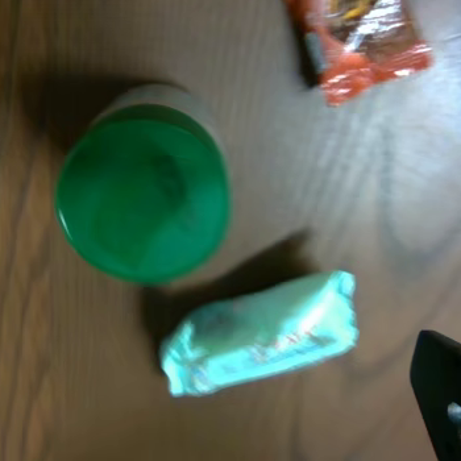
From the camera's view, which side of the red-orange packet at (368, 48) should I push, right or left, to slide it toward the pale teal packet at (260, 335)?
Answer:
right
Would it be a mistake to describe the red-orange packet at (368, 48) as being to the right of the pale teal packet at (260, 335) in this photo?
Answer:
no
